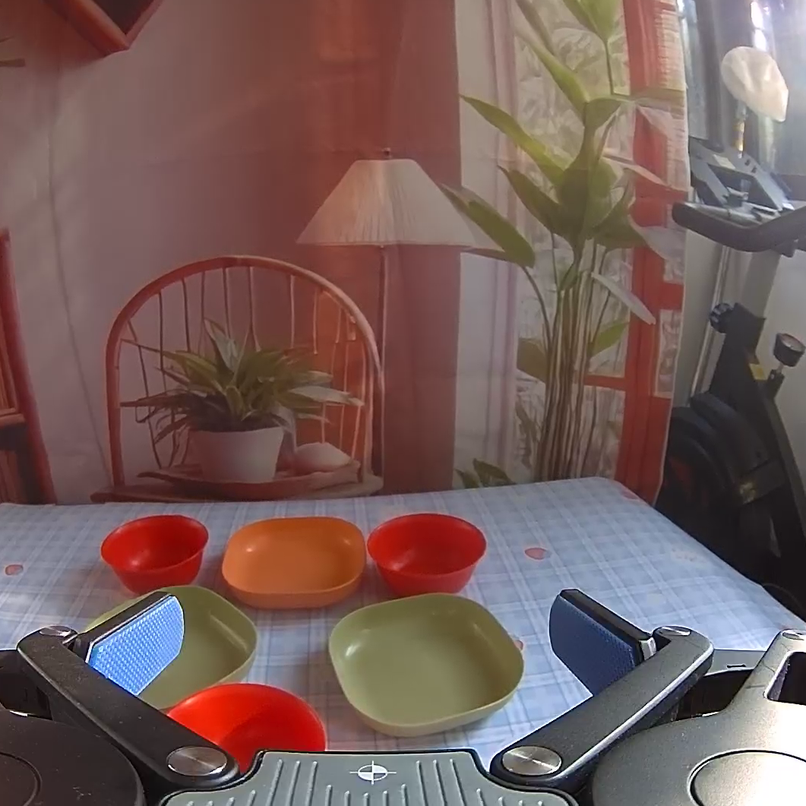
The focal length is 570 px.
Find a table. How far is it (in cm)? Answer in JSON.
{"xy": [657, 577], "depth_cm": 55.3}
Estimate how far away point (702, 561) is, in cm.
57.7
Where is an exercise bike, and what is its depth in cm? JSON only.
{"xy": [748, 418], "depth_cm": 79.7}
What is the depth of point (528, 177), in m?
0.713
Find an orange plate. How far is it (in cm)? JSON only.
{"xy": [293, 560], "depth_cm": 61.5}
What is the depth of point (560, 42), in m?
0.628
